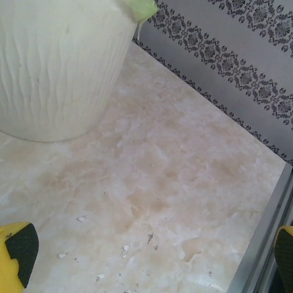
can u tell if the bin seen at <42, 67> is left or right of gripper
Left

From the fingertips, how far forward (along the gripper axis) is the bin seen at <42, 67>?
20.8 cm

